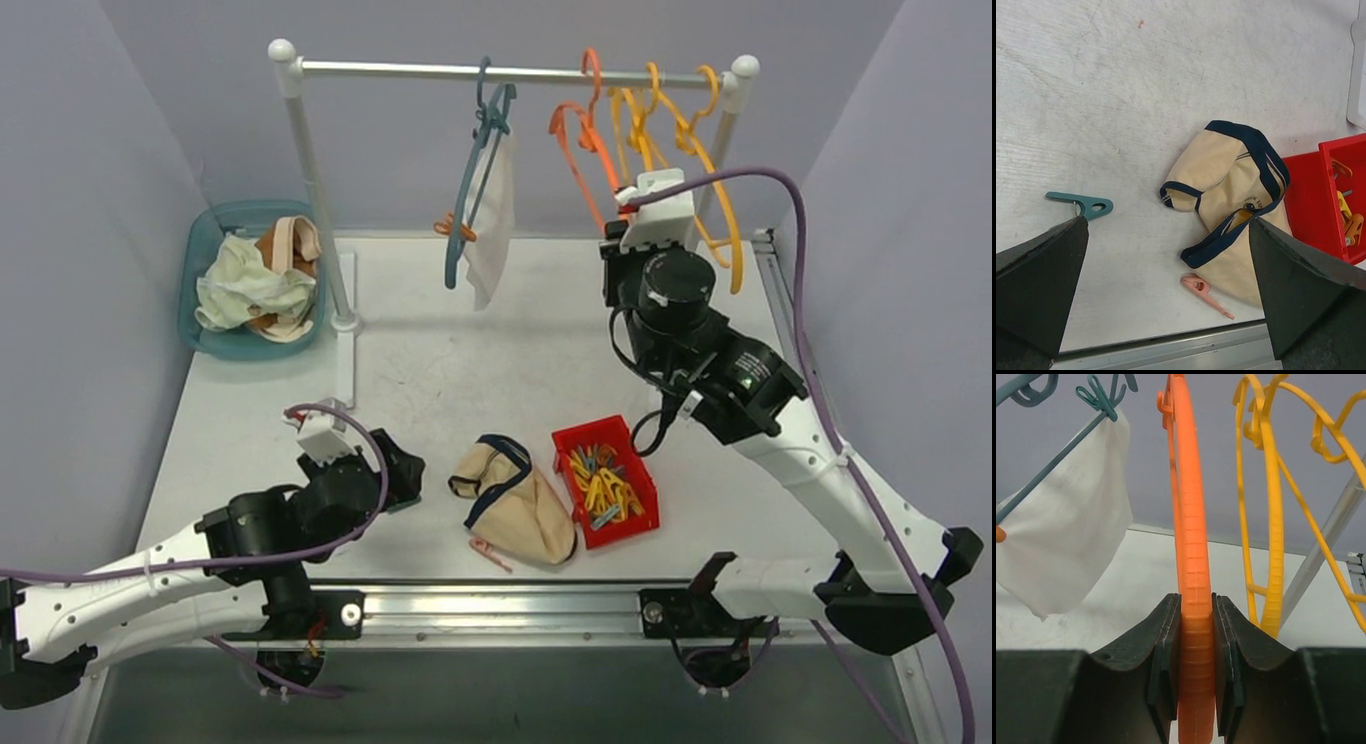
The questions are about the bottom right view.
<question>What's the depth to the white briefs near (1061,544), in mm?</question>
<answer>360</answer>
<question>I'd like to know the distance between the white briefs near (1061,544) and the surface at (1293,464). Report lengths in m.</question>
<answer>0.465</answer>
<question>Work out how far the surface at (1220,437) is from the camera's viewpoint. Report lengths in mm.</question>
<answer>560</answer>
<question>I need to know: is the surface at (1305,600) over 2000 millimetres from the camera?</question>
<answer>No</answer>
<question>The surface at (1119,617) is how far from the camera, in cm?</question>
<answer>60.5</answer>
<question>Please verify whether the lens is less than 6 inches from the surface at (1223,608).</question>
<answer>Yes</answer>
